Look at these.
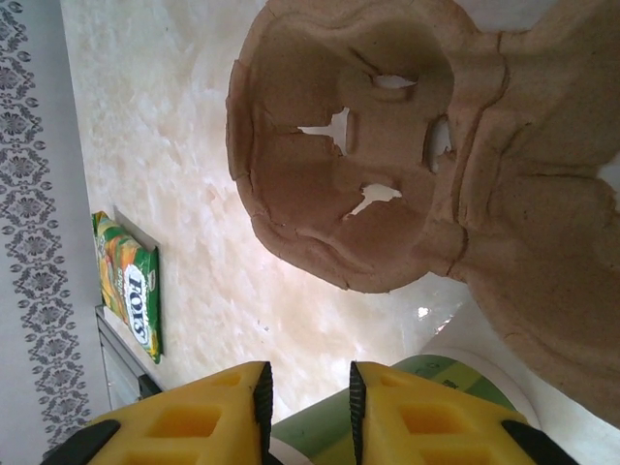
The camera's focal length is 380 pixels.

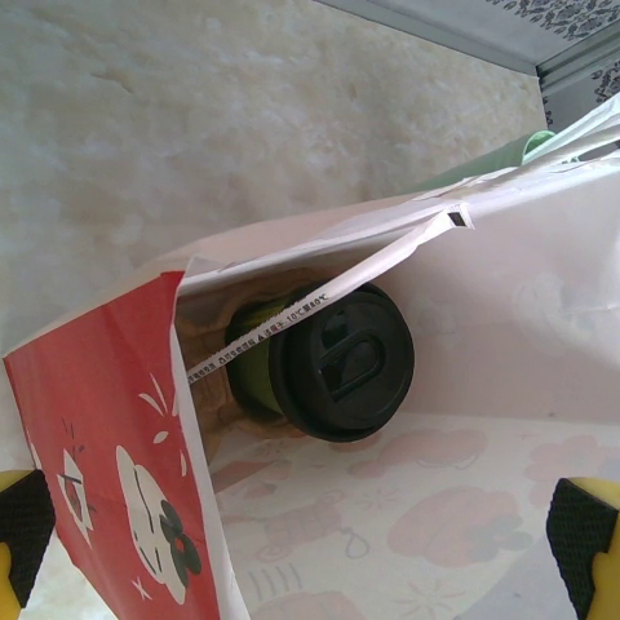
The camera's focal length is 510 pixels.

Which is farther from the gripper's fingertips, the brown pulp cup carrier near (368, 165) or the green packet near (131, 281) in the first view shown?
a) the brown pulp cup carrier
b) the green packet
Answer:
b
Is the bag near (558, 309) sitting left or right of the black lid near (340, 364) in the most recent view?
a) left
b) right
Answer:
b
